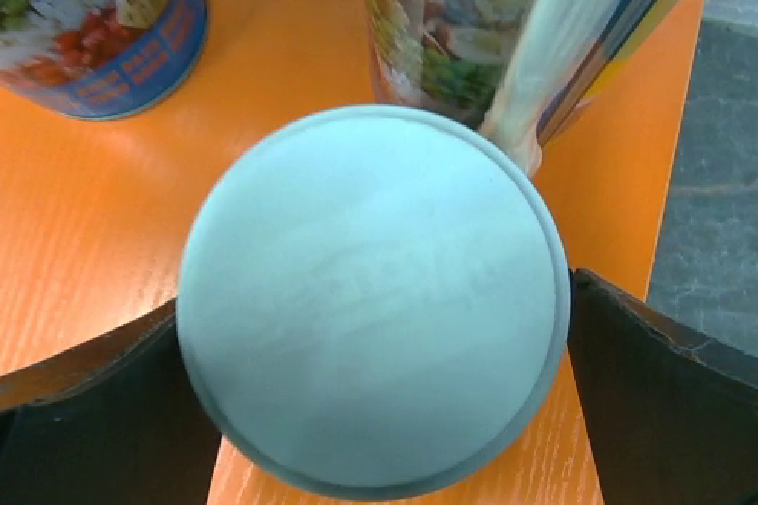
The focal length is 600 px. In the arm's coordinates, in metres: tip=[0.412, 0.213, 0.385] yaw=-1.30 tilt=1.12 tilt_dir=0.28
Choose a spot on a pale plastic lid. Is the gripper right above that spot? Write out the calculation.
Pale plastic lid: pixel (374, 303)
Spot straight below the gripper: (403, 289)
Offset right in the picture: about -0.003 m
Offset up in the picture: about -0.008 m
Picture right, in the arm's axes = (cos(yaw), sin(yaw)) = (cos(-1.30), sin(-1.30)) = (0.267, -0.964)
Picture up, in the arm's axes = (-sin(yaw), cos(yaw)) = (0.964, 0.267)
Move = offset right * picture right + offset up * picture up = -0.003 * (0.267, -0.964) + (-0.008) * (0.964, 0.267) = (-0.009, 0.001) m
Goal = tip + move = (0.412, 0.213) + (-0.009, 0.001) = (0.403, 0.214) m
Distance to move = sqrt((-0.009)^2 + 0.001^2) = 0.009 m
Lined up (within 0.02 m)? 0.009 < 0.02, so yes
